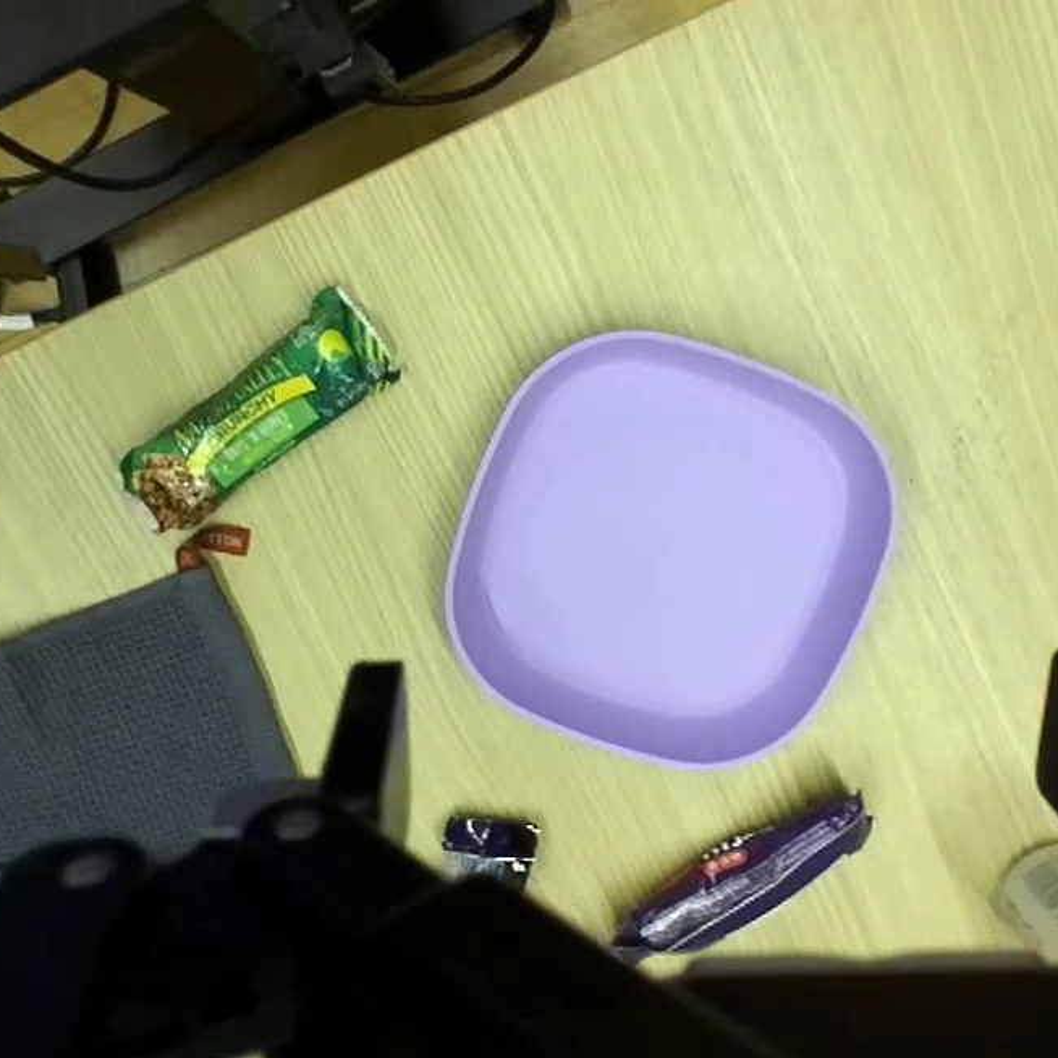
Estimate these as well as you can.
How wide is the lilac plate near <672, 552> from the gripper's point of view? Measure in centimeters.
Just about 18.7 centimeters.
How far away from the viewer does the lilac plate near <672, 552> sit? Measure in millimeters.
It's about 547 millimeters away.
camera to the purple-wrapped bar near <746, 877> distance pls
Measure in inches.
22.0 inches.
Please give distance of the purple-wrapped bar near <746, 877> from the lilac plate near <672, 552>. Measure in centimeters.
About 15.8 centimeters, straight-line.
